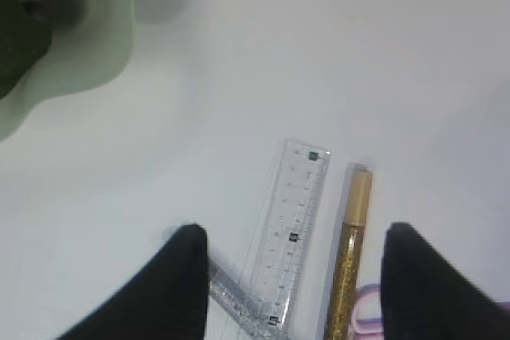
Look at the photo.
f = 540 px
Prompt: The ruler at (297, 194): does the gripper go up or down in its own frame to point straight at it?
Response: down

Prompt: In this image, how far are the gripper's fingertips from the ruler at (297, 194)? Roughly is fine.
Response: 210 millimetres

